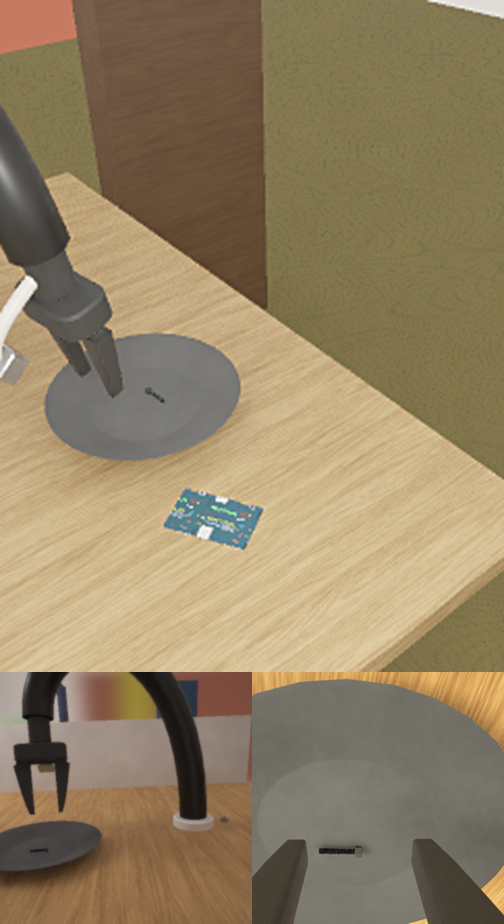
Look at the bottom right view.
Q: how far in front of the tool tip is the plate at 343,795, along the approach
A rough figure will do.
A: 6 centimeters
